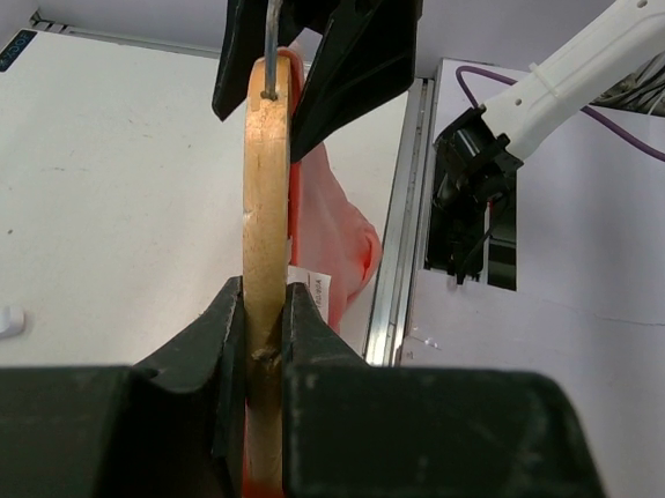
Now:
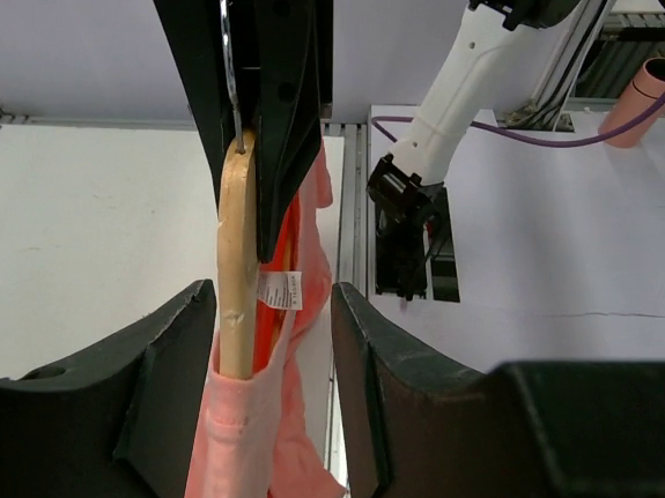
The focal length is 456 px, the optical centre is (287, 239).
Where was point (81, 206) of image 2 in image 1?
[113, 129]
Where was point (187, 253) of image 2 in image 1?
[222, 196]
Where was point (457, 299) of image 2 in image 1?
[513, 288]
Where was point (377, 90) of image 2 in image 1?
[453, 42]
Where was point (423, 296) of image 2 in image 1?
[476, 278]
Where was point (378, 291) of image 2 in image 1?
[427, 266]
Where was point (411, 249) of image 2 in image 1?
[468, 224]
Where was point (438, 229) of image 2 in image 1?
[503, 210]
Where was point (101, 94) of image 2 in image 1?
[146, 10]
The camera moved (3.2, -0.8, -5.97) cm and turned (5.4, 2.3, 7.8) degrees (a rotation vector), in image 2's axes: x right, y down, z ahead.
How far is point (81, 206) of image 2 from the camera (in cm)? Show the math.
Same point in image 1: (113, 129)
Lens distortion: small
With the camera's turn undone = (113, 129) rotated by (-5.4, -2.3, -7.8) degrees = (84, 198)
Shift in y = 198 - 206 = -8 px, too small to triangulate
Estimated depth ~ 74.9 cm
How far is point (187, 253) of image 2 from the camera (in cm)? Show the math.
Same point in image 1: (222, 196)
Lens distortion: small
With the camera's turn undone = (222, 196) rotated by (-5.4, -2.3, -7.8) degrees = (201, 249)
Shift in x = 201 - 187 = 14 px
Pixels from centre = 201 - 287 = -86 px
Depth = (focal length * move right - pixels from centre * move ahead) / shift = (456 * 3.2 - (-86) * (-5.97)) / 14 = (1459.2 - 513.42) / 14 = 945.78 / 14 = 67.6 cm
